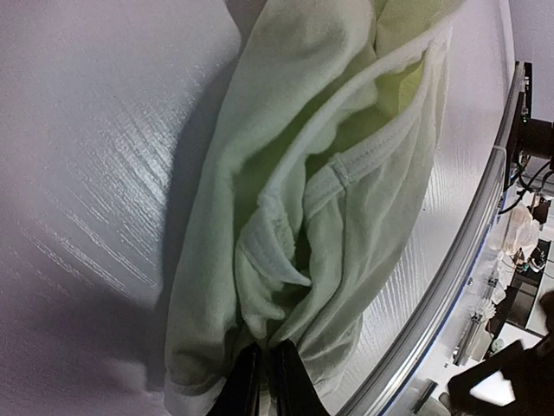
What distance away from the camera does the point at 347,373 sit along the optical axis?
6.51 inches

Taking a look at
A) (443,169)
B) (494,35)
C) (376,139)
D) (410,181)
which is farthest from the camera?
(494,35)

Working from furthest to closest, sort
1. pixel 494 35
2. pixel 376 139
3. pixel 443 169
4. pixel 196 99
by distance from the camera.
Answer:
1. pixel 494 35
2. pixel 443 169
3. pixel 376 139
4. pixel 196 99

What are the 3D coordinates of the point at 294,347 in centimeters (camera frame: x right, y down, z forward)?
(0.8, 4.5, 8.4)

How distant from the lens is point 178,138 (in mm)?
64

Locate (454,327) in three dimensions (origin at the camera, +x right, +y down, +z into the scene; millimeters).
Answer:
(309, 207, 393)

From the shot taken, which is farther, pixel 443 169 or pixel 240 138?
pixel 443 169

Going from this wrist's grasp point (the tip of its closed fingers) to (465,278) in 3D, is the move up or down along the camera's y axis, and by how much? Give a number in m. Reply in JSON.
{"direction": "down", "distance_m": 0.036}

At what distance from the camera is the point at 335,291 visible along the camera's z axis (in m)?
0.095

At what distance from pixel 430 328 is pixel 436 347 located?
14.4 cm

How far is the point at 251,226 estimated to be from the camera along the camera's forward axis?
7.6cm

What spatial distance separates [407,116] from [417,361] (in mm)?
278

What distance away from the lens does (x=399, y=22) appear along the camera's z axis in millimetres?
87

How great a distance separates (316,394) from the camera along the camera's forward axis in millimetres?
61

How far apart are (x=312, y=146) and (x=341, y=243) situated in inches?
1.36

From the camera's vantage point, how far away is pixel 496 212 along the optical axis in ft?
1.126

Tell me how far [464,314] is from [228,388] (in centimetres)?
53.9

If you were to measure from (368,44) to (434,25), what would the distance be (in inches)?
1.37

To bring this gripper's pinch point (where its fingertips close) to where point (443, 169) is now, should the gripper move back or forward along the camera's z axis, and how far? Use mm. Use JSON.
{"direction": "forward", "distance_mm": 81}

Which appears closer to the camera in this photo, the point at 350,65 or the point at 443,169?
the point at 350,65

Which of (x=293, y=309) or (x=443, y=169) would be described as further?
(x=443, y=169)

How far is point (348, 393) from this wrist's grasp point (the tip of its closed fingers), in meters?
0.141

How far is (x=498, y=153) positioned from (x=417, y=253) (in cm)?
25.6

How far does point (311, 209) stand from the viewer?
8.5 cm

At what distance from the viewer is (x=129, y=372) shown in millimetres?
69

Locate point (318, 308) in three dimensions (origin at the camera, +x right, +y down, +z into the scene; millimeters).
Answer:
(16, 35, 92)

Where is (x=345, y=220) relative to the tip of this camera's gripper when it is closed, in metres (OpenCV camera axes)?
(0.025, -0.047, 0.001)
